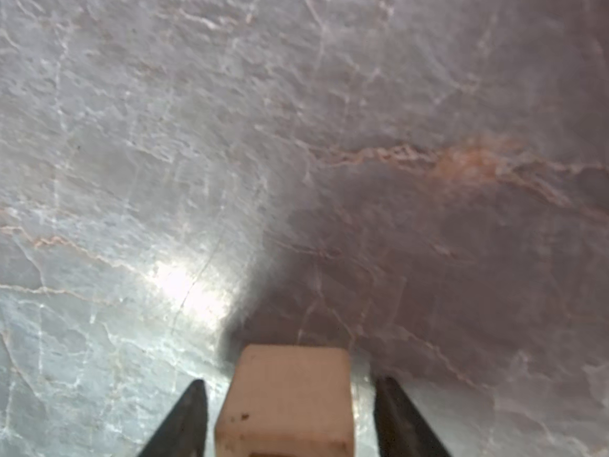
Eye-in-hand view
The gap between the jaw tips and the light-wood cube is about 2 cm.
